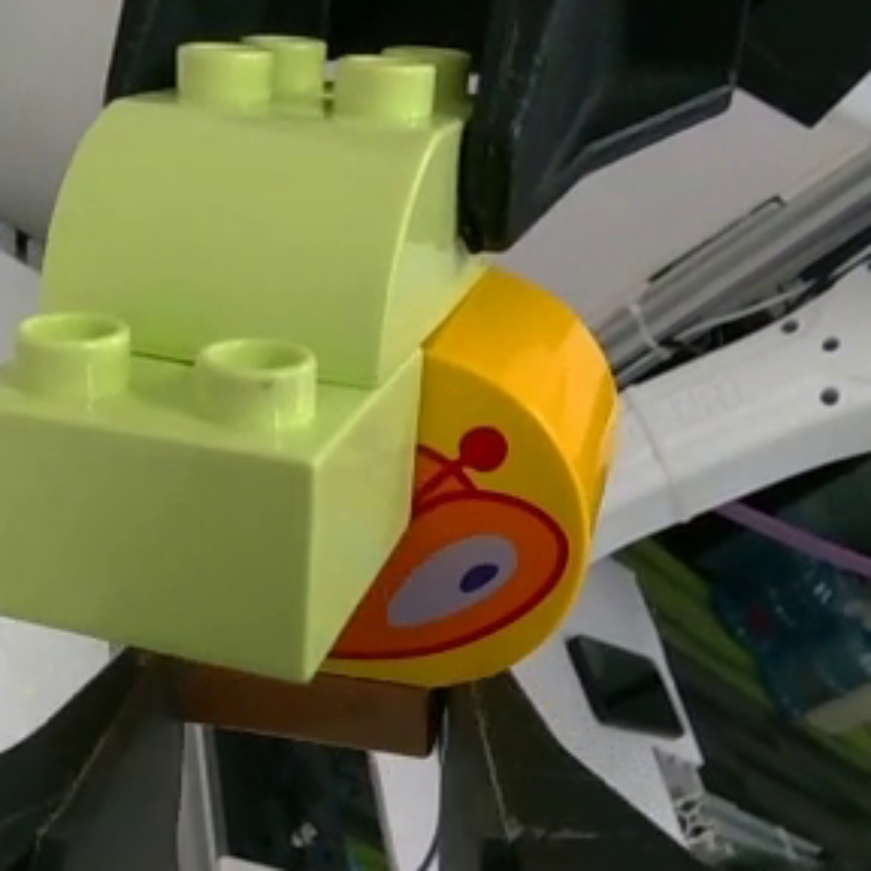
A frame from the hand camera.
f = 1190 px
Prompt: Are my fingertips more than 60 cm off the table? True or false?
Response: false

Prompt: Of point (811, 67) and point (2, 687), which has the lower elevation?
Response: point (2, 687)

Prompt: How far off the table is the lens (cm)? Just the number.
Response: 34.0

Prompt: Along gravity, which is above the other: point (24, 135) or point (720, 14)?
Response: point (720, 14)

